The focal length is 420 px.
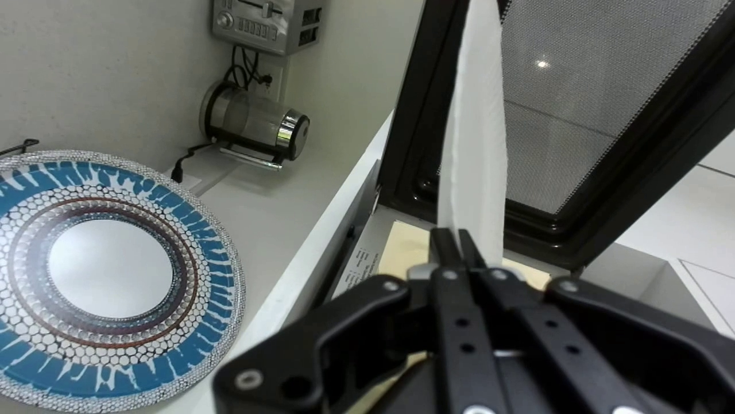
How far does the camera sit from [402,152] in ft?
1.43

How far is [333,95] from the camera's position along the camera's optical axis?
1.27 m

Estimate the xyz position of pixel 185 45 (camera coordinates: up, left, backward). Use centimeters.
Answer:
(35.5, 40.4, -91.7)

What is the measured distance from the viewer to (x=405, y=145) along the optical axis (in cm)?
43.0

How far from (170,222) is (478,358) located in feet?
2.51

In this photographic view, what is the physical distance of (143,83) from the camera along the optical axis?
830 millimetres

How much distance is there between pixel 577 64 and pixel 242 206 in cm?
85.7

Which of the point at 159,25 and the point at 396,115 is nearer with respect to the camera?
the point at 396,115

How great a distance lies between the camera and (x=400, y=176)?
46.3 cm

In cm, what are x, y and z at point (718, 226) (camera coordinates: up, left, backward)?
(-2.7, -52.6, -63.8)

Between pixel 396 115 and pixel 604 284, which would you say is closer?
pixel 396 115

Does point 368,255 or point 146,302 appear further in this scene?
point 146,302

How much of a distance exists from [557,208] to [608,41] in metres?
0.18

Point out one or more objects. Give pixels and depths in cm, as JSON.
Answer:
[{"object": "white plate", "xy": [479, 126], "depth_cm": 17.5}, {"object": "kettle", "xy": [252, 124], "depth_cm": 108.1}]

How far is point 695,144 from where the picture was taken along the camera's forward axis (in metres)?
0.34

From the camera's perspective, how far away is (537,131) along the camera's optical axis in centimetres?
40.1

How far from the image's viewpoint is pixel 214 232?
2.607 ft

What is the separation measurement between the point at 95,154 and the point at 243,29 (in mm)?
431
